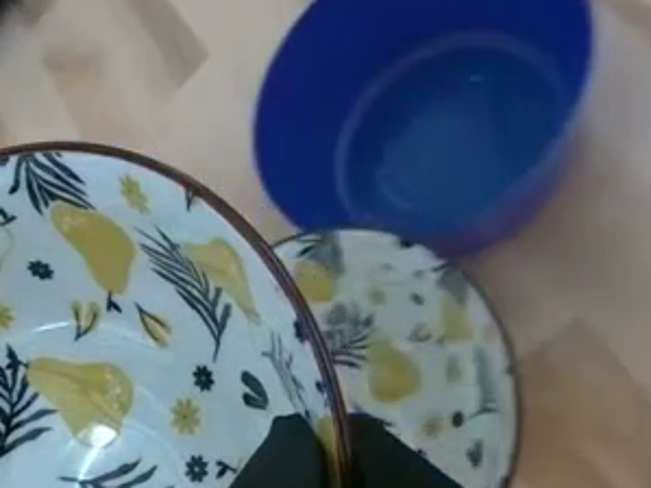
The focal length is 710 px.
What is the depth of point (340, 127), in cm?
29.6
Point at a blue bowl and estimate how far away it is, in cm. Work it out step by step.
Pixel: (423, 90)
Edge pixels: (277, 56), (577, 109)
Size in pixels = sqrt((577 - 277)^2 + (109 - 56)^2) = 305 px
Actual size: about 11.3 cm
Depth = focal length * actual size / size in pixels = 710 * 11.3 / 305 = 26.3 cm
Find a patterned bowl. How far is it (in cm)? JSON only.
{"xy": [46, 354], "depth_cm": 15.0}
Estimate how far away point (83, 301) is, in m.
0.145
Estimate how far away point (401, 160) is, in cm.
28.6
